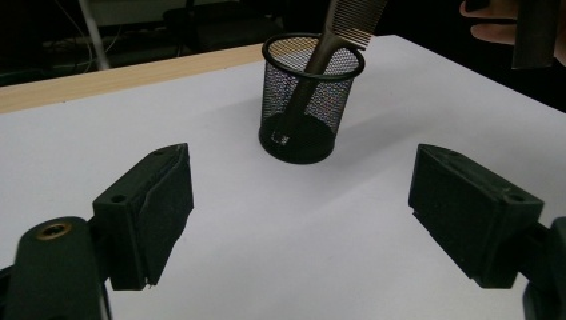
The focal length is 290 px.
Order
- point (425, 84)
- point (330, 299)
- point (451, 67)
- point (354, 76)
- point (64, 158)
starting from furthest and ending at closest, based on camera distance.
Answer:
point (451, 67) > point (425, 84) > point (64, 158) > point (354, 76) > point (330, 299)

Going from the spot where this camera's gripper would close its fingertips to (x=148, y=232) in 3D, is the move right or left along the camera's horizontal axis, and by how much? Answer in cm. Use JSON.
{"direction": "left", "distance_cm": 4.5}

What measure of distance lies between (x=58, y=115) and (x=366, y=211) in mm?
324

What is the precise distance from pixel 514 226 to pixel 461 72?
52.3cm

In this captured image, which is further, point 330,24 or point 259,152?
point 259,152

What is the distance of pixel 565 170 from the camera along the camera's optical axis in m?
0.333

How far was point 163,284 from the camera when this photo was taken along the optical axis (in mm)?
191

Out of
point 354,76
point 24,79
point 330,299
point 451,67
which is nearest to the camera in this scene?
point 330,299

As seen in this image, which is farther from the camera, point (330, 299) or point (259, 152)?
point (259, 152)

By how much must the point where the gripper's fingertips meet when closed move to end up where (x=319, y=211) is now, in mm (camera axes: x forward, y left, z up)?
(137, -22, -38)

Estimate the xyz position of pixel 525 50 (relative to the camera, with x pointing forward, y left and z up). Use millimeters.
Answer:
(214, -182, 82)

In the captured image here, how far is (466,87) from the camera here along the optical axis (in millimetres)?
458

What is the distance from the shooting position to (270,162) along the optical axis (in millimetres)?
286

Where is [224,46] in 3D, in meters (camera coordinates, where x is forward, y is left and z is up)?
(1.006, 0.198, 0.396)

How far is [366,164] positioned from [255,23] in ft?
3.371

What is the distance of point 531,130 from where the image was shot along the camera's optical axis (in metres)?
0.389

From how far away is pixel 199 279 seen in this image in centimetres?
19.6

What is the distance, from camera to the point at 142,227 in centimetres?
7.0

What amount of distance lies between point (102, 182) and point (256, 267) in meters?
0.152

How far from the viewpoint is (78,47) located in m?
1.632

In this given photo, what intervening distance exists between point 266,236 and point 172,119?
176 millimetres

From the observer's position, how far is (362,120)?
0.355m

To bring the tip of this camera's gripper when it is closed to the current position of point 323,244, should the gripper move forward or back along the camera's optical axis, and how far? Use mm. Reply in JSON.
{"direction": "forward", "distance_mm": 114}

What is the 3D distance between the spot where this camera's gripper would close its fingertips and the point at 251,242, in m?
0.127

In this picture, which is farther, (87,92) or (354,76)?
(87,92)

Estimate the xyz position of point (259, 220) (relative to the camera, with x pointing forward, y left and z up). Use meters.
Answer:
(0.235, 0.018, -0.050)

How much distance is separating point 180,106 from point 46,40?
177.4 centimetres
